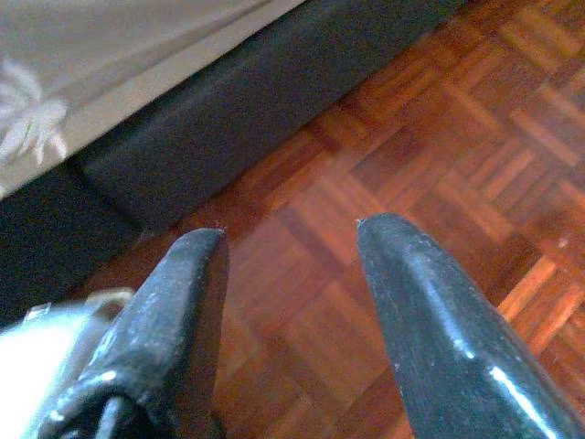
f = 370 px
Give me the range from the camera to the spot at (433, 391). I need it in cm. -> Approx. 6.3 centimeters
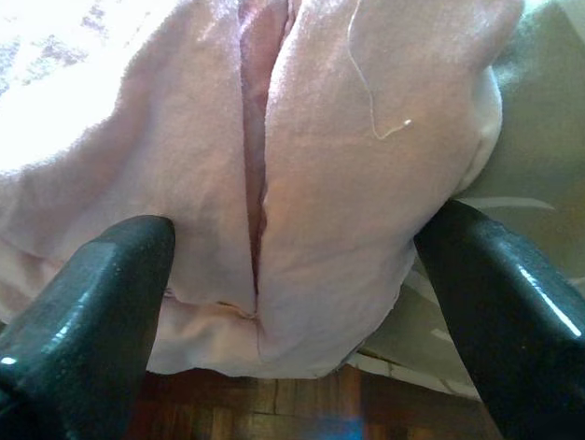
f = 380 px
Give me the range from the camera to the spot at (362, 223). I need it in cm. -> Approx. 8.9 centimeters
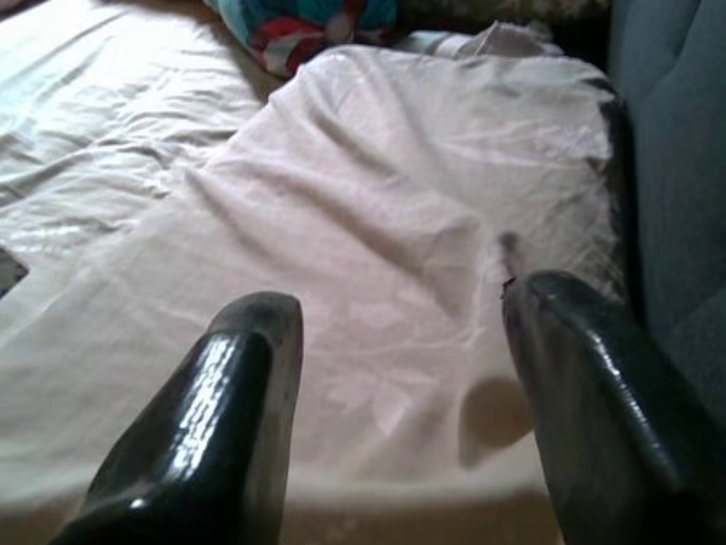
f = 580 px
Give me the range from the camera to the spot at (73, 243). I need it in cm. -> Approx. 58.5 centimeters
